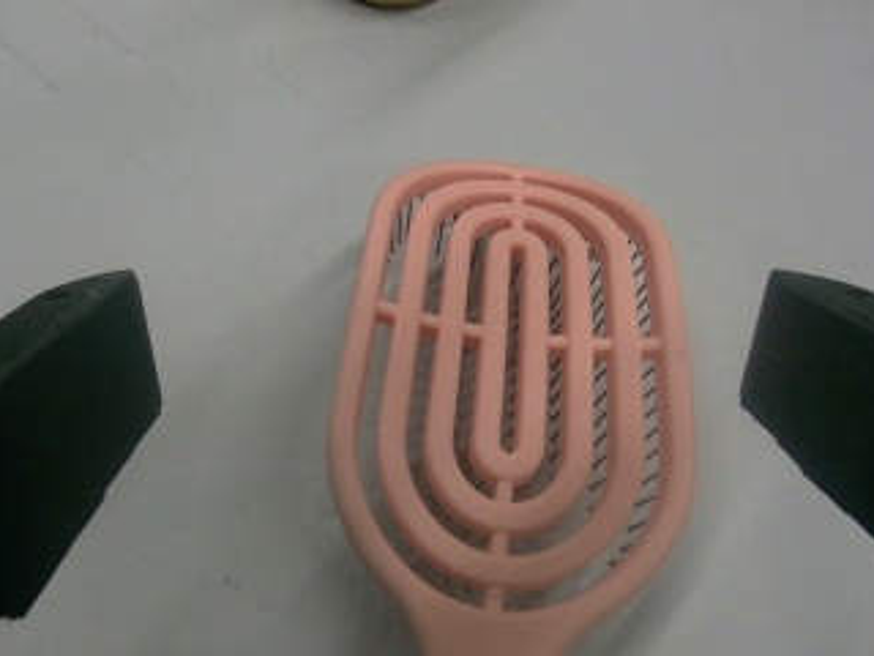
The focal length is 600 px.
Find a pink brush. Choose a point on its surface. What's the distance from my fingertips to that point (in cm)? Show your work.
Where the fingertips would meet: pixel (447, 303), depth ≈ 10.8 cm
Pink brush: pixel (512, 446), depth ≈ 12.8 cm
Ahead = object depth - fingertip depth = 12.8 - 10.8 = 2.0 cm
Right of the fingertips ≈ 1.5 cm
Down from the fingertips ≈ 3.0 cm
Total distance = √(ahead² + right² + down²) = √(2.0² + 1.5² + 3.0²) = 3.9 cm
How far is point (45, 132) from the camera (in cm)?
20.2
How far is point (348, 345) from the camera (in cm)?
12.7
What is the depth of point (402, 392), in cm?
12.2
